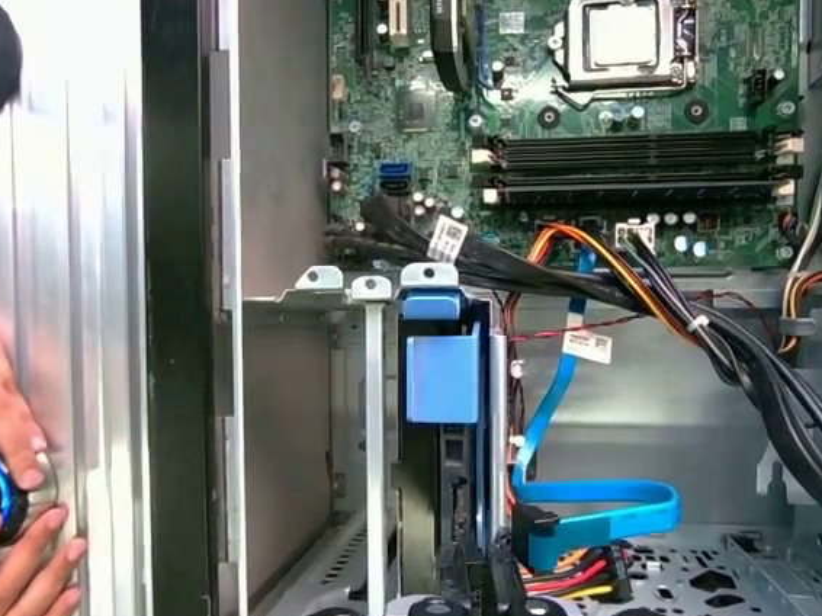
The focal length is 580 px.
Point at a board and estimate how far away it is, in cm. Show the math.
Location: (394, 109)
Endpoints: (333, 127), (798, 127)
Size in the image = 798 - 333 = 465 px
Actual size: about 24.0 cm
Depth = focal length * actual size / size in the image = 580 * 24.0 / 465 = 29.9 cm
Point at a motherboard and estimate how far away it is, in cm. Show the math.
Location: (613, 111)
Endpoints: (331, 127), (798, 127)
Size in the image = 798 - 331 = 467 px
Actual size: about 24.1 cm
Depth = focal length * actual size / size in the image = 580 * 24.1 / 467 = 29.9 cm
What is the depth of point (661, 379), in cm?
31.8
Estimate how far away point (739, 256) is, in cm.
29.4
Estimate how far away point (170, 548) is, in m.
0.168
